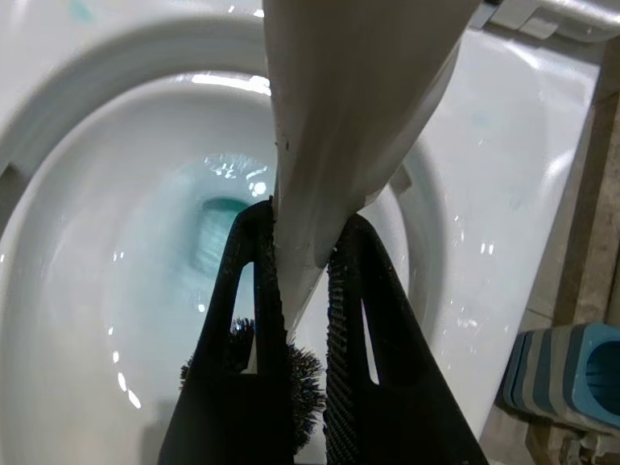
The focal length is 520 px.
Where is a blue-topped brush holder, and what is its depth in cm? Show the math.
Location: (588, 374)
Edge pixels: (576, 425), (603, 325)
Size in pixels = √((603 − 576)² + (425 − 325)²) = 104 px
Real size ≈ 11.4 cm
Distance = focal length × real size / size in pixels = 520 × 11.4 / 104 = 57.0 cm
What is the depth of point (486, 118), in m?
0.335
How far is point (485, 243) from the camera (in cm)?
31.9
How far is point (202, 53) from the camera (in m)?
0.368
